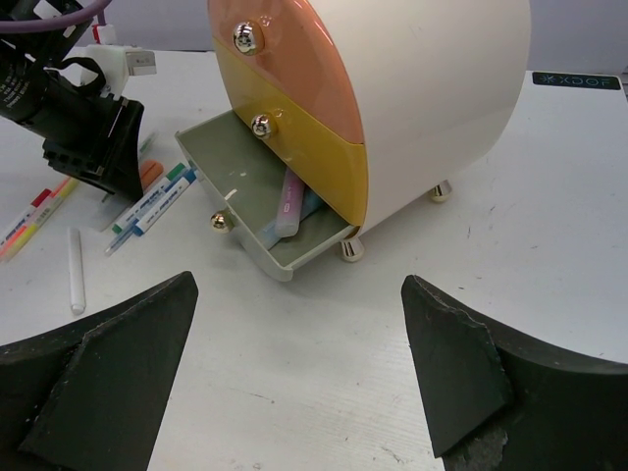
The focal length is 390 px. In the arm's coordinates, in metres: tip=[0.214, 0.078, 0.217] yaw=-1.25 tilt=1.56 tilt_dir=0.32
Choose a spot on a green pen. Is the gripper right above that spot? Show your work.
Green pen: at (151, 196)
Going straight down, the gripper lands at: (335, 420)
Offset right in the picture ≈ -0.220 m
Offset up in the picture ≈ 0.257 m
Picture right, in the arm's axes = (cos(yaw), sin(yaw)) = (cos(-1.25), sin(-1.25)) = (0.315, -0.949)
Picture up, in the arm's axes = (-sin(yaw), cos(yaw)) = (0.949, 0.315)
Move = offset right × picture right + offset up × picture up = -0.220 × (0.315, -0.949) + 0.257 × (0.949, 0.315) = (0.175, 0.290) m
Target = tip + move = (0.214, 0.078) + (0.175, 0.290) = (0.389, 0.368) m
Distance to move = √(0.175² + 0.290²) = 0.339 m
Lined up (within 0.02 m)? 0.339 ≥ 0.02, so no
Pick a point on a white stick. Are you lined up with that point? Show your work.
White stick: at (77, 285)
Going straight down, the gripper lands at: (335, 420)
Offset right in the picture ≈ -0.277 m
Offset up in the picture ≈ 0.138 m
Picture right, in the arm's axes = (cos(yaw), sin(yaw)) = (cos(-1.25), sin(-1.25)) = (0.315, -0.949)
Picture up, in the arm's axes = (-sin(yaw), cos(yaw)) = (0.949, 0.315)
Move = offset right × picture right + offset up × picture up = -0.277 × (0.315, -0.949) + 0.138 × (0.949, 0.315) = (0.044, 0.306) m
Target = tip + move = (0.214, 0.078) + (0.044, 0.306) = (0.258, 0.384) m
Distance to move = √(0.044² + 0.306²) = 0.309 m
Lined up (within 0.02 m)? 0.309 ≥ 0.02, so no
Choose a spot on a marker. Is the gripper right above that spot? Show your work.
Marker: at (178, 186)
Going straight down, the gripper lands at: (335, 420)
Offset right in the picture ≈ -0.190 m
Offset up in the picture ≈ 0.272 m
Picture right, in the arm's axes = (cos(yaw), sin(yaw)) = (cos(-1.25), sin(-1.25)) = (0.315, -0.949)
Picture up, in the arm's axes = (-sin(yaw), cos(yaw)) = (0.949, 0.315)
Move = offset right × picture right + offset up × picture up = -0.190 × (0.315, -0.949) + 0.272 × (0.949, 0.315) = (0.198, 0.266) m
Target = tip + move = (0.214, 0.078) + (0.198, 0.266) = (0.412, 0.344) m
Distance to move = √(0.198² + 0.266²) = 0.332 m
Lined up (within 0.02 m)? 0.332 ≥ 0.02, so no
